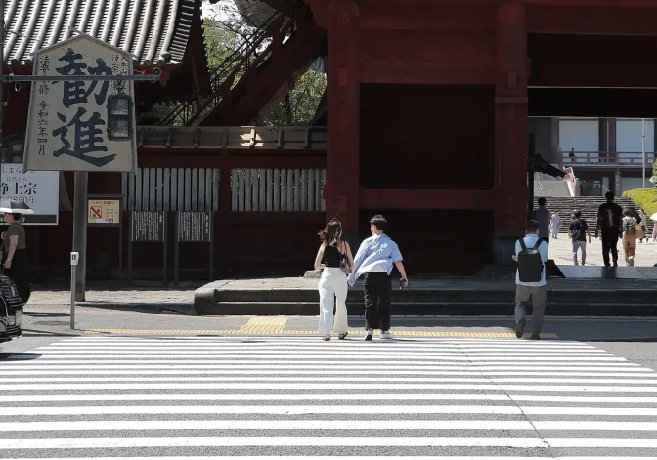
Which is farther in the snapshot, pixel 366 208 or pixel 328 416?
pixel 366 208

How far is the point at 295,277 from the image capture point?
68.4ft

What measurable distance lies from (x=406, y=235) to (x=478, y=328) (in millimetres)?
7391

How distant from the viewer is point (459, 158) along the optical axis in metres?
22.9

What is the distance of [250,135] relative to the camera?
23.0 m

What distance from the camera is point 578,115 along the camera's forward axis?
27.3 m

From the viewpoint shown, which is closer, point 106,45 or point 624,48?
point 106,45

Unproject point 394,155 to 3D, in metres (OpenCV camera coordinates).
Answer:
(1.53, -1.72, 22.98)

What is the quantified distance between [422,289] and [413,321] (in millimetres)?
1306

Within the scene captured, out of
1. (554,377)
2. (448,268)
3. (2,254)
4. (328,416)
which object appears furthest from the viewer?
(448,268)

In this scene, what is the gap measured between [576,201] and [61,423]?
61199mm

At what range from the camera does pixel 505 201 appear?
19.3m

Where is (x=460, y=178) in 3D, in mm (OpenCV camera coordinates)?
(3052, -1194, 22875)

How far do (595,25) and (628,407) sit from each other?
42.5 feet

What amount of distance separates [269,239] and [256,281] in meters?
3.97

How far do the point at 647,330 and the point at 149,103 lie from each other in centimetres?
1485

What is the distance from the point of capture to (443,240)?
75.6 ft

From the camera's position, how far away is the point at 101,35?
23.0 metres

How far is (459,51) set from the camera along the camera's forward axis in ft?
64.5

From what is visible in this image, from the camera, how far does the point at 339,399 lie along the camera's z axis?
8.56 metres

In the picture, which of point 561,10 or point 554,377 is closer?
point 554,377

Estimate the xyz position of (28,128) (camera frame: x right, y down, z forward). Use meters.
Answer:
(-5.59, -1.90, 18.53)

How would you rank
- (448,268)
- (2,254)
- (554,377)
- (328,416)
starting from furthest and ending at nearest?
(448,268) → (2,254) → (554,377) → (328,416)
